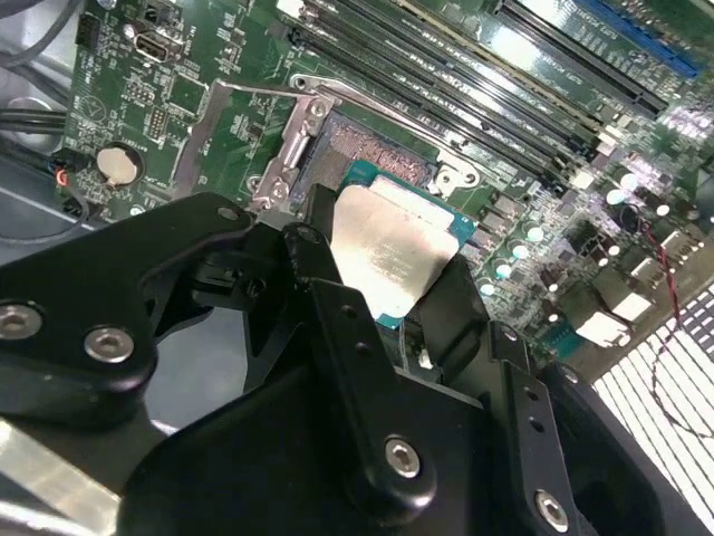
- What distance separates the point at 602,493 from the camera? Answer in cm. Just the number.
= 9.2
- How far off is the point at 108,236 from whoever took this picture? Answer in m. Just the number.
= 0.078
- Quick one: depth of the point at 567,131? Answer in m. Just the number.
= 0.206
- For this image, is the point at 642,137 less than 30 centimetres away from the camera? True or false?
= true
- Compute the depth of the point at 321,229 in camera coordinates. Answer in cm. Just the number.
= 12.3
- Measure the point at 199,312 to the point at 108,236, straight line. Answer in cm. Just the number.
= 2.9
